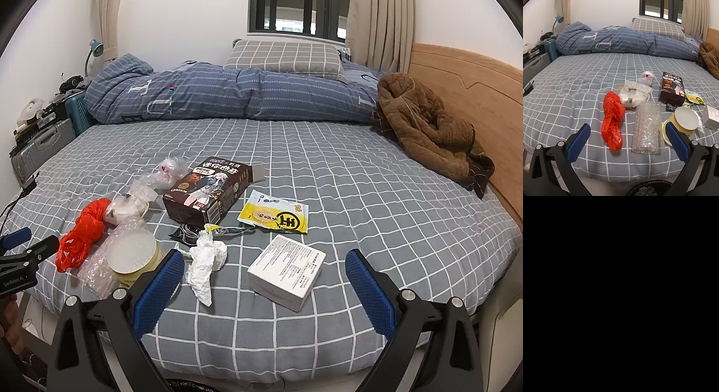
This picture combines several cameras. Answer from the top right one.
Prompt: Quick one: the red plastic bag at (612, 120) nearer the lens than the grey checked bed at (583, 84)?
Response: yes

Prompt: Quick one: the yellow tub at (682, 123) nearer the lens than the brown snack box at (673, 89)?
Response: yes

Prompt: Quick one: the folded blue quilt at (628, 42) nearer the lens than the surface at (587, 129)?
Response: no

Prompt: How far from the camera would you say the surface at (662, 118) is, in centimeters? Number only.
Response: 24.0

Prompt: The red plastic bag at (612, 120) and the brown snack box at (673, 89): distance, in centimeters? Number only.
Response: 21.8

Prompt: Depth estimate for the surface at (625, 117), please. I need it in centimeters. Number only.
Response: 25.6

